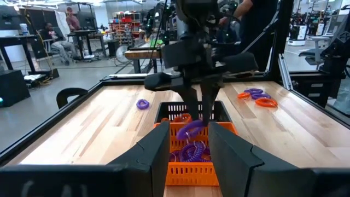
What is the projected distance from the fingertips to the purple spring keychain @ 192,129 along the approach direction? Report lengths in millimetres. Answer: 181
